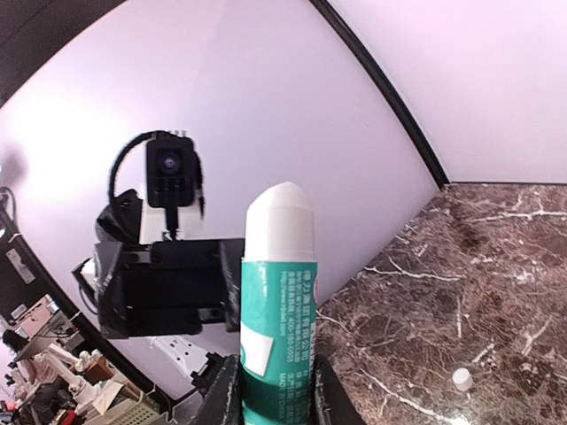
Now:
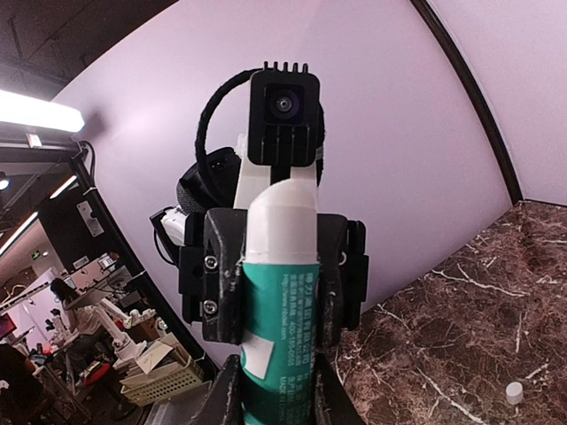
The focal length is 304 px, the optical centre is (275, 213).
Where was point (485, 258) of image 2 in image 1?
[415, 247]
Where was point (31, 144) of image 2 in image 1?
out of view
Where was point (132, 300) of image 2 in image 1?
[76, 342]
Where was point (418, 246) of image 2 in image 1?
[347, 246]
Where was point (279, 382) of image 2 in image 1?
moved
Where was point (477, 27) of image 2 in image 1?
[381, 20]
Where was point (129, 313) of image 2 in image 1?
[79, 356]
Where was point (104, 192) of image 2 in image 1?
[29, 237]
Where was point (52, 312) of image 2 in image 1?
[10, 365]
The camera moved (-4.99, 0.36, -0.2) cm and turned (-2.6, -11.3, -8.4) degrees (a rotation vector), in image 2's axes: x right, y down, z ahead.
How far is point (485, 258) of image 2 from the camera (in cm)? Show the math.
Same point in image 1: (415, 247)
Lens distortion: too large to triangulate
Depth ≈ 57.7 cm
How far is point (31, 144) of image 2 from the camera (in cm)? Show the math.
Same point in image 1: out of view, so can't triangulate
Depth ≈ 46.2 cm
